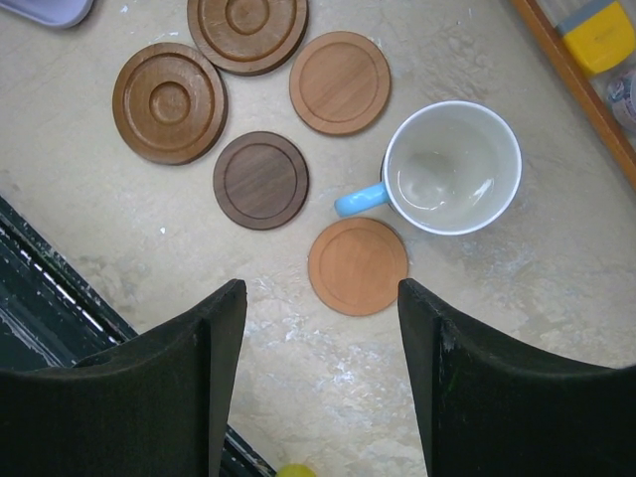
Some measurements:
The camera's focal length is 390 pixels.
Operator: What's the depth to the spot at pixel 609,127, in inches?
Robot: Its depth is about 11.8 in.
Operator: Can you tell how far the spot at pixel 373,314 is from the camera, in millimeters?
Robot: I'd estimate 363 mm.
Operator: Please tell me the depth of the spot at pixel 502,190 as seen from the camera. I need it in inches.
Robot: It's about 9.7 in away.
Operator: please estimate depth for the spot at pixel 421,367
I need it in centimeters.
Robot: It's about 11.2 cm away.
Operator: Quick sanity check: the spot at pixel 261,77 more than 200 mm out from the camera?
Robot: Yes.
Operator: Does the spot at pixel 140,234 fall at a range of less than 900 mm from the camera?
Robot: Yes.
